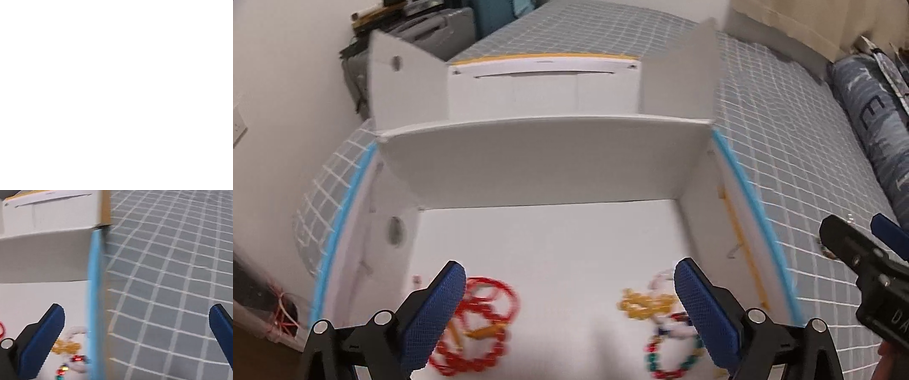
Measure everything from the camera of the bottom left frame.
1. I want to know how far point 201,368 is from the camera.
22.5 centimeters
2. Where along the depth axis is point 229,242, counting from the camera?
37.1 centimeters
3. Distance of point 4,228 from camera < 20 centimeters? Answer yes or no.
No
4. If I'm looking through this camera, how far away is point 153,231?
41.4 centimeters
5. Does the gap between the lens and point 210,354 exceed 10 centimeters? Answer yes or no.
Yes
